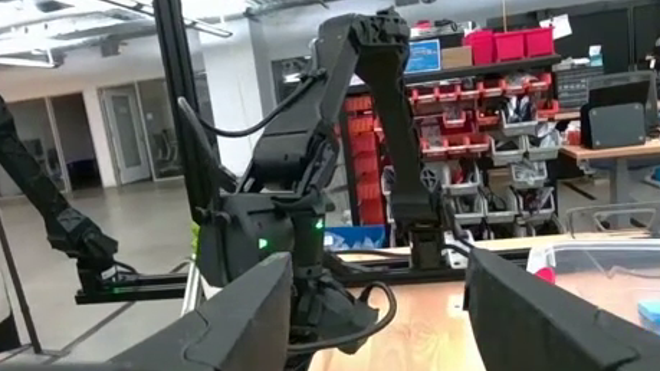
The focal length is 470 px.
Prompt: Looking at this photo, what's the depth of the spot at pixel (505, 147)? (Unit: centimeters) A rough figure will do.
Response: 222 cm

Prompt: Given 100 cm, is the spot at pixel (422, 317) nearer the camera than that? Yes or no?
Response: yes

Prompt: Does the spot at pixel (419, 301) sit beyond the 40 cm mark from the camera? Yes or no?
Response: yes

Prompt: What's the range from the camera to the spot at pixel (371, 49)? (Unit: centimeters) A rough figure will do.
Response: 56 cm

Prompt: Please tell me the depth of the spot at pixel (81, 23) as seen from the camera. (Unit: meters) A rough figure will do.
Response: 4.67 m

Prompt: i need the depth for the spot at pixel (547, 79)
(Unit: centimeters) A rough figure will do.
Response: 214 cm

